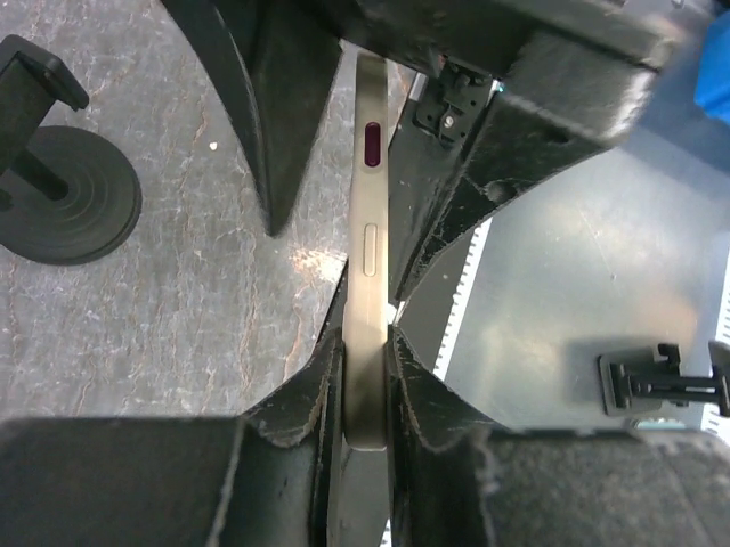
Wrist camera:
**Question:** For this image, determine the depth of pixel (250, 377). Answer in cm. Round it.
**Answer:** 39

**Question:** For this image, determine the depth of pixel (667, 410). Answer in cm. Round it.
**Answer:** 51

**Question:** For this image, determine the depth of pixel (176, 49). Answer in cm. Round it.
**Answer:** 40

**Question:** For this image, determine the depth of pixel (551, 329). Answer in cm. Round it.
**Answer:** 48

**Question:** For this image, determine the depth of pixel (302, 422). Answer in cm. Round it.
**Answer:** 7

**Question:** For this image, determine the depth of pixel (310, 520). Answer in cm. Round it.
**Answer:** 7

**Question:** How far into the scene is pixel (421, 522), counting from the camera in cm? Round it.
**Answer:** 6

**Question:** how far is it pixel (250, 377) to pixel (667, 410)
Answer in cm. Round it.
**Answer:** 47

